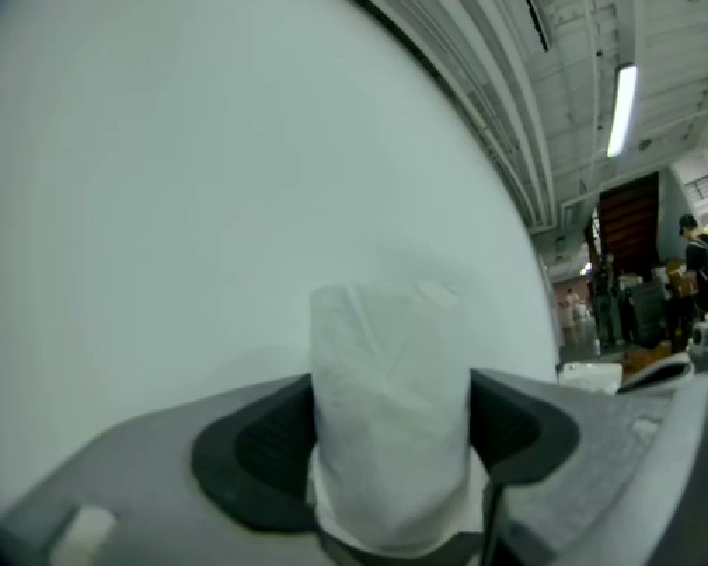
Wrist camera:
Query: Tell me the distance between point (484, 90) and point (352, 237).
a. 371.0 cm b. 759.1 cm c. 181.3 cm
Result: c.
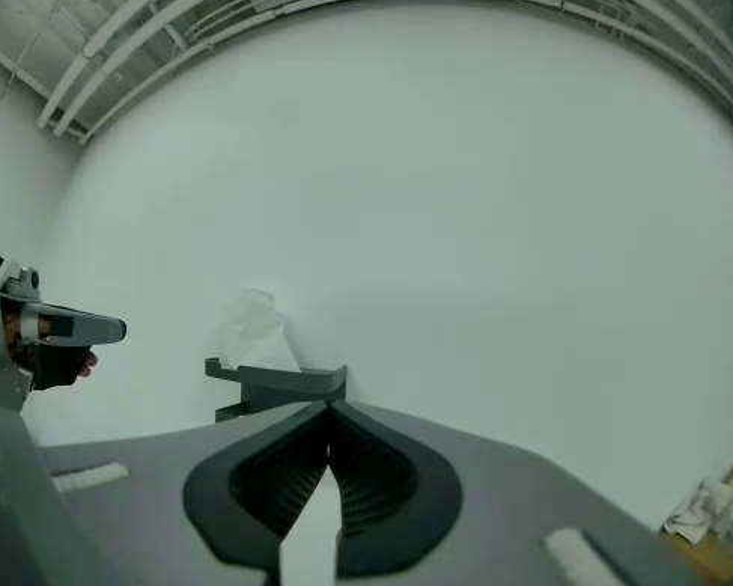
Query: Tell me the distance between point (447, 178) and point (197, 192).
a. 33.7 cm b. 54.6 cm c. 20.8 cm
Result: b.
